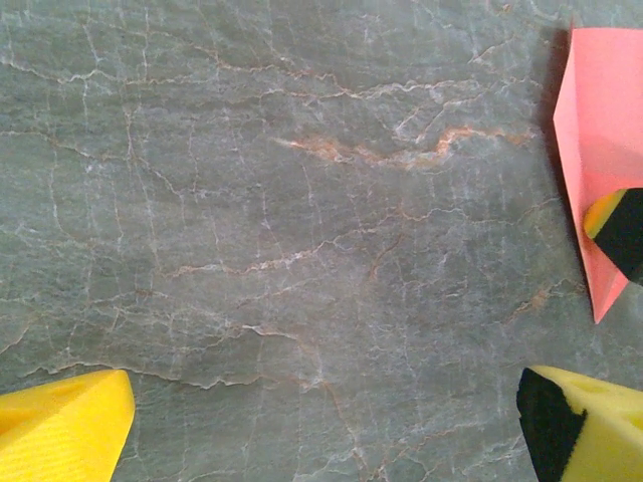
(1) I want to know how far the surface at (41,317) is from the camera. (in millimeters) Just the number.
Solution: 124
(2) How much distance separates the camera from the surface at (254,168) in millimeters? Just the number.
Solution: 163
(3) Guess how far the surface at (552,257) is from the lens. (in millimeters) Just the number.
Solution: 250
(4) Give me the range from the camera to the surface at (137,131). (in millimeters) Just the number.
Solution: 143
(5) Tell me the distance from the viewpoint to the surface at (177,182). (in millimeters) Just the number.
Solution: 148
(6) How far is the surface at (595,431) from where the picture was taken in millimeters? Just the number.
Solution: 67
